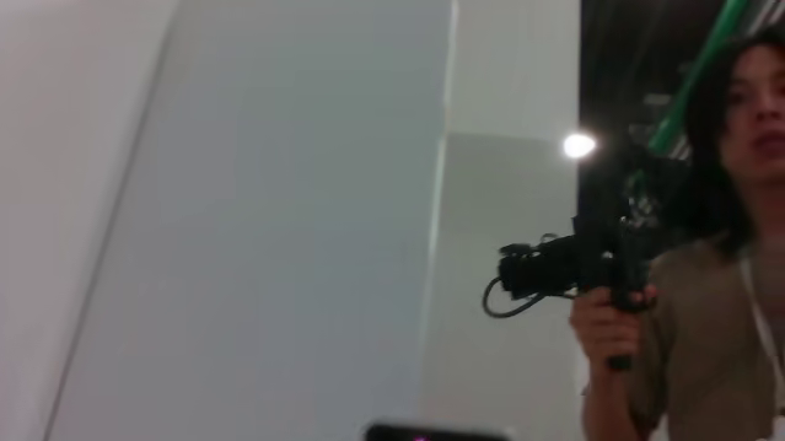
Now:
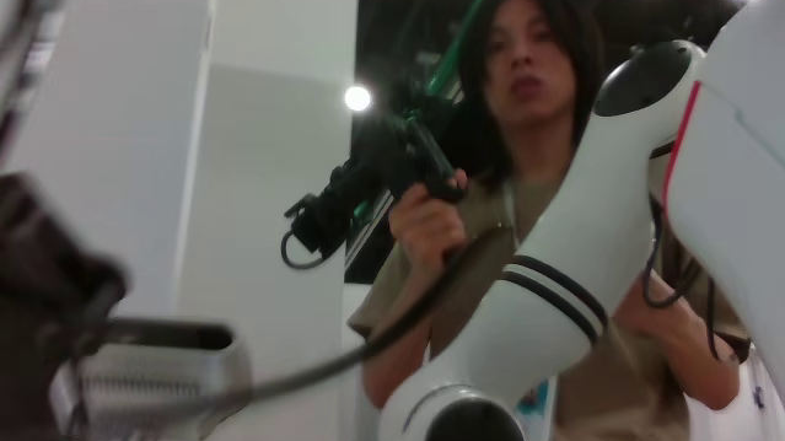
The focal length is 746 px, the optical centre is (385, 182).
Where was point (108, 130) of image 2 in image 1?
[364, 216]
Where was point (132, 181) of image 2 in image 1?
[384, 260]
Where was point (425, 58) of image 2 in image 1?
[654, 100]
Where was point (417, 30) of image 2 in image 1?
[643, 72]
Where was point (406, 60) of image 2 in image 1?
[632, 104]
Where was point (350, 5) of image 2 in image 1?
[571, 63]
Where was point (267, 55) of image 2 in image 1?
[490, 119]
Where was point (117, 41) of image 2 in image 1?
[368, 137]
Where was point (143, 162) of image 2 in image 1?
[393, 243]
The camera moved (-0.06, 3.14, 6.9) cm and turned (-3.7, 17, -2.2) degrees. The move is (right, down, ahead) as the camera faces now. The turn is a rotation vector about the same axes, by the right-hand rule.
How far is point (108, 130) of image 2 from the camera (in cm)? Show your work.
Same point in image 1: (364, 216)
Lens distortion: small
With the camera's turn undone = (364, 216) rotated by (3.7, -17, 2.2) degrees = (133, 163)
Disparity in y = 163 − 130 = 33 px
Pixels from centre = 163 − 182 = -19 px
Depth = (focal length × move down − pixels from centre × move ahead) ÷ disparity = (746 × 3.14 − (-19) × 6.9) ÷ 33 = (2342.44 − (-131.1)) ÷ 33 = 2473.54 ÷ 33 = 75.0 cm
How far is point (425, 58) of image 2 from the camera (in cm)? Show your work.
Same point in image 1: (654, 100)
Lens distortion: small
With the camera's turn undone = (654, 100) rotated by (3.7, -17, 2.2) degrees = (427, 63)
Disparity in y = 63 − 58 = 5 px, too small to triangulate
Depth by eye ≈ 587.7 cm
